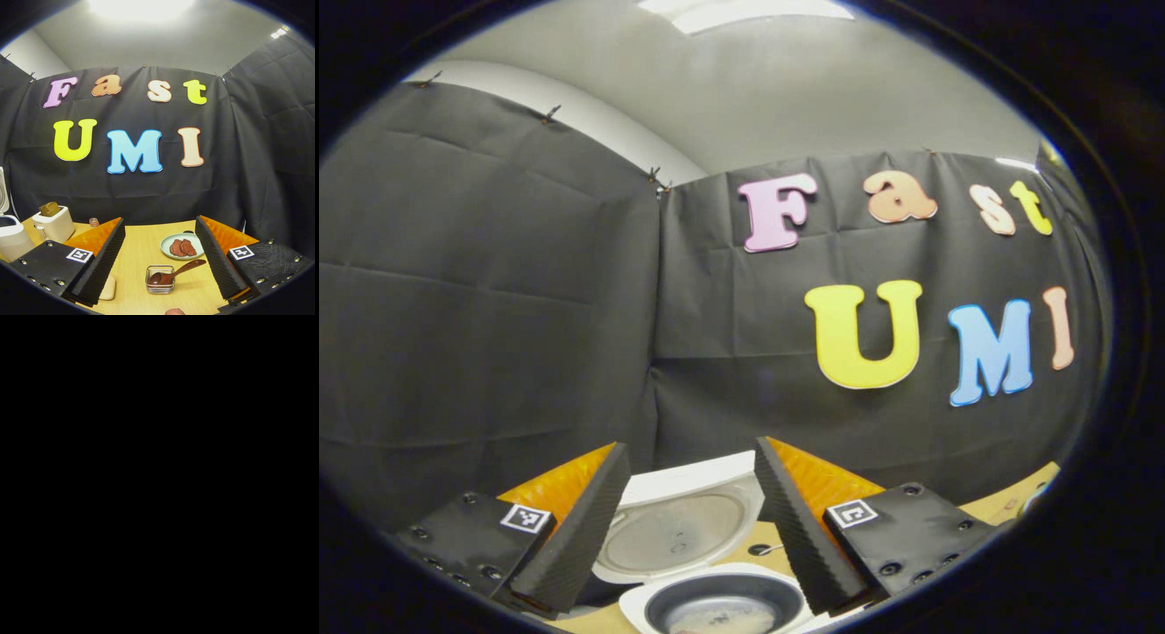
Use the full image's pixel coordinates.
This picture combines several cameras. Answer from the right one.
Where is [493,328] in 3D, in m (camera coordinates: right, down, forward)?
(-0.555, 0.028, 0.455)

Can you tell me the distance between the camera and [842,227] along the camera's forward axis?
0.85 meters

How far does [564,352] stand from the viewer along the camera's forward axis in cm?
64.2

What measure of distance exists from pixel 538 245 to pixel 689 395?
2.280 feet

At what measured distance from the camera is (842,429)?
27.01 inches

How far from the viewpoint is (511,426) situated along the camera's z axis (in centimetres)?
45.0

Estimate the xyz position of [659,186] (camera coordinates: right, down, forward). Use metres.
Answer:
(-0.378, -0.737, 1.215)

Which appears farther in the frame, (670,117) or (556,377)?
(670,117)

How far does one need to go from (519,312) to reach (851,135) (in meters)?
2.84

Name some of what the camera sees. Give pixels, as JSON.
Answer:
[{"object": "dark inner pot", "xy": [720, 605]}, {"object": "white rice cooker", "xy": [640, 606]}]

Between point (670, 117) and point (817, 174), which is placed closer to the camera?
point (817, 174)

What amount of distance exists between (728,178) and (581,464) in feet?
4.12

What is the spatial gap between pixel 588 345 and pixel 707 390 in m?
0.40

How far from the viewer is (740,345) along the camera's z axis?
86.7cm

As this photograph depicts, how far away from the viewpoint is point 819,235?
2.865 ft

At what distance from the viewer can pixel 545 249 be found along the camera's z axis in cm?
61.0

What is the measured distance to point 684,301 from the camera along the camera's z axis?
38.92 inches
